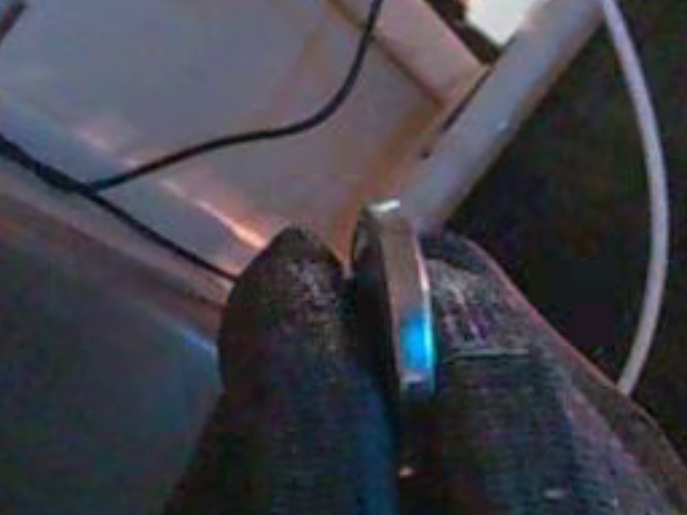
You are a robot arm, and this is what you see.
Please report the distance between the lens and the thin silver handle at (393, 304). 76 mm
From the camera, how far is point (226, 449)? 67 mm
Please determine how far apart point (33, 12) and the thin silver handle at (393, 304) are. 540 mm
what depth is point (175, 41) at 634 mm
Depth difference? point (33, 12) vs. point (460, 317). 492 mm
